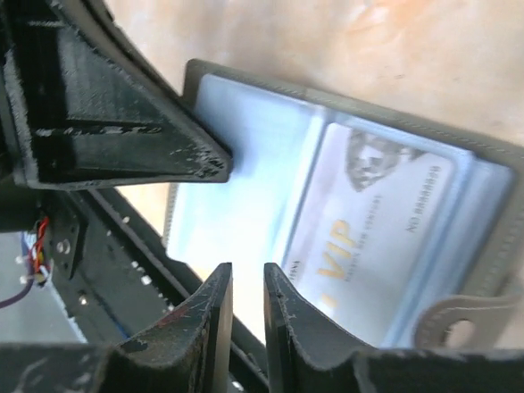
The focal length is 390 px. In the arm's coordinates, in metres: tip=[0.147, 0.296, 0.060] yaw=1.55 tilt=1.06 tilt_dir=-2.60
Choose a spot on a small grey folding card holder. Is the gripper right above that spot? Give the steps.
Small grey folding card holder: pixel (387, 201)
Where the gripper would land: (302, 260)
Offset right in the image ≈ 0.040 m
Offset up in the image ≈ 0.027 m
Image right, in the arm's axes = (cos(yaw), sin(yaw)) = (cos(1.55), sin(1.55)) = (0.021, 1.000)
Image up, in the arm's axes = (-sin(yaw), cos(yaw)) = (-1.000, 0.021)
Move = offset right * image right + offset up * image up = 0.040 * (0.021, 1.000) + 0.027 * (-1.000, 0.021) = (-0.026, 0.041) m
Target = tip + move = (0.147, 0.296) + (-0.026, 0.041) = (0.121, 0.337) m
Distance to move = sqrt((-0.026)^2 + 0.041^2) = 0.049 m
Lined up (within 0.02 m)? 0.049 >= 0.02, so no
